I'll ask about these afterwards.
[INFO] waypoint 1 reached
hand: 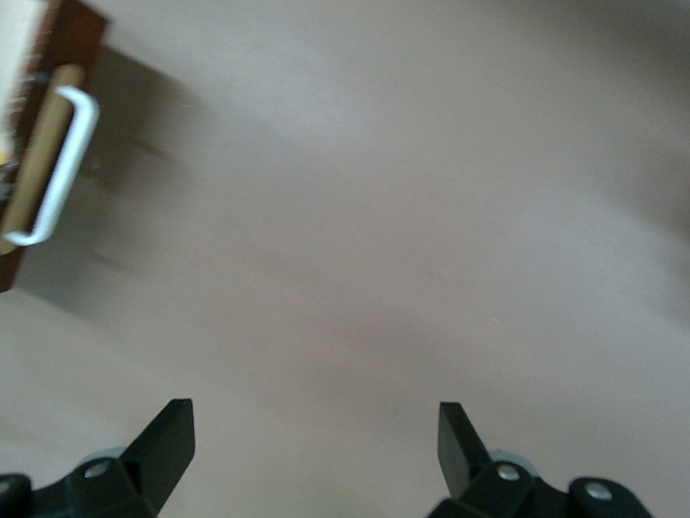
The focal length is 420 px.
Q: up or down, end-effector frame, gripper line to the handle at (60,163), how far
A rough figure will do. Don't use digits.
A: thirteen centimetres up
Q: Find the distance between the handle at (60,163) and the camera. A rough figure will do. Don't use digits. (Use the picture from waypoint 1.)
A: forty-three centimetres
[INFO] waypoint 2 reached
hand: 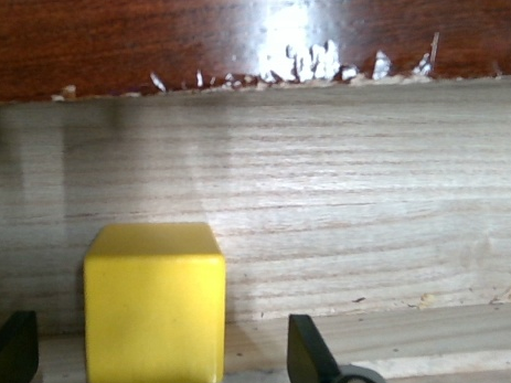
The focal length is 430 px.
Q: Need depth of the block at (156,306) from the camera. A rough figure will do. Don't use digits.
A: fifteen centimetres
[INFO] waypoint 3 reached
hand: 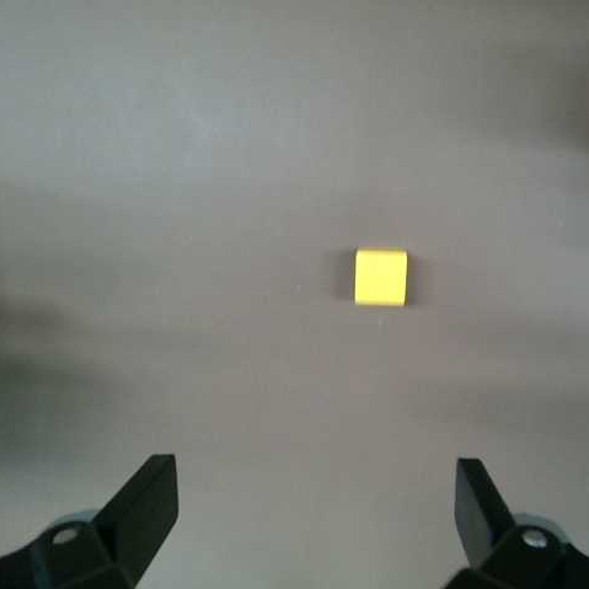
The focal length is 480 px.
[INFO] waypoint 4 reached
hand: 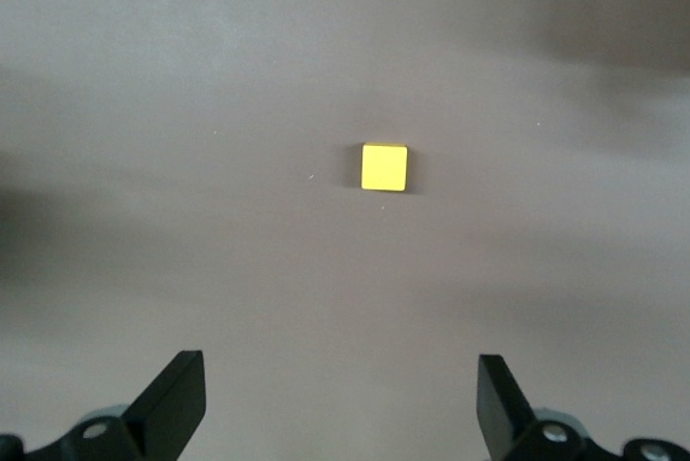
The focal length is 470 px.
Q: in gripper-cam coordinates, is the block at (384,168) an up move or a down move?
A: up
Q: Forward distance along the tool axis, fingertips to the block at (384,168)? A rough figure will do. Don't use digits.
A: thirty-eight centimetres
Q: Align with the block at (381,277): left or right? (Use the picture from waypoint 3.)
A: right
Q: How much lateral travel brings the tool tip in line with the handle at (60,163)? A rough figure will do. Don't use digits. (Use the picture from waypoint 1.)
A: twenty-eight centimetres left
